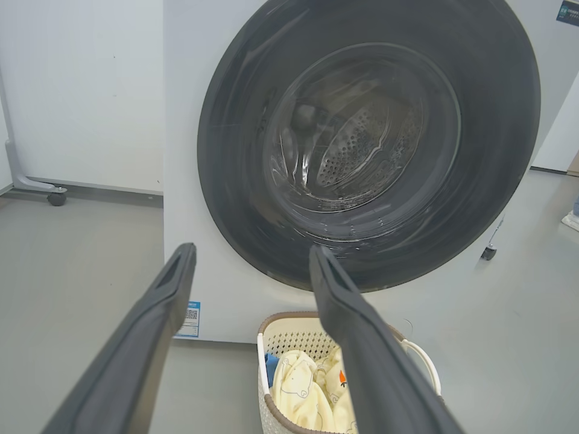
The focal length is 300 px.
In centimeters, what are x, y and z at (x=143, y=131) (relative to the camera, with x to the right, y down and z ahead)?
(-49.2, -29.0, 94.7)

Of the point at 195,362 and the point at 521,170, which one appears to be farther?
the point at 195,362

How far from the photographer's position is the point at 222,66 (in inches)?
13.75

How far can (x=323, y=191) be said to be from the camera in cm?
53.2

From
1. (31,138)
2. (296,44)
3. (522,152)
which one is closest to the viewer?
(296,44)

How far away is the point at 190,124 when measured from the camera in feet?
1.290

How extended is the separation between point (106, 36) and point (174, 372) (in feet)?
3.047

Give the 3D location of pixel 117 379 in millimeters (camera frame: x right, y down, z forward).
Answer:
(-37, 35, 60)

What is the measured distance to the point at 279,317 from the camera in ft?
1.870

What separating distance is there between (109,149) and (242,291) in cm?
76.6

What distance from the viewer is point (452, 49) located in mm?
387

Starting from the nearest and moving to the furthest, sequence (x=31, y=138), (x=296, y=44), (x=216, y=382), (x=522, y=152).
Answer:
(x=296, y=44), (x=522, y=152), (x=216, y=382), (x=31, y=138)

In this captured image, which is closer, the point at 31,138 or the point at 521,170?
the point at 521,170

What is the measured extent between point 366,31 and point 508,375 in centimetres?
81.7

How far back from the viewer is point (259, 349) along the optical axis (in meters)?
0.473

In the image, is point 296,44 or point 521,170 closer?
point 296,44

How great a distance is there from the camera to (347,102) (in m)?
0.458

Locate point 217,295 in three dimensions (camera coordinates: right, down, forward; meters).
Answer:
(-0.135, 0.147, 0.550)

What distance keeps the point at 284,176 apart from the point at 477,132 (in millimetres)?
282

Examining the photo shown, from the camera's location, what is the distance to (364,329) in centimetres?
7.8

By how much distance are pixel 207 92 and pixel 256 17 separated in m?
0.103

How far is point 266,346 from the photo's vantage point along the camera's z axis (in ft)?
1.893

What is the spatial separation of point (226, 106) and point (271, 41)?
9.3 centimetres
